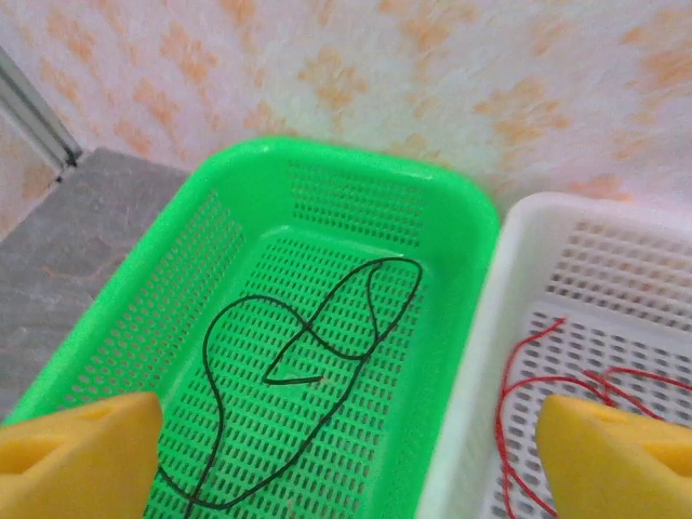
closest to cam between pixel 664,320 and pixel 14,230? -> pixel 664,320
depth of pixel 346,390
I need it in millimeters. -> about 345 mm
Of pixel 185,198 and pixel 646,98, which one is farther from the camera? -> pixel 185,198
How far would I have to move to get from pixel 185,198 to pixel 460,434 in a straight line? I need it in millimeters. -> about 279 mm
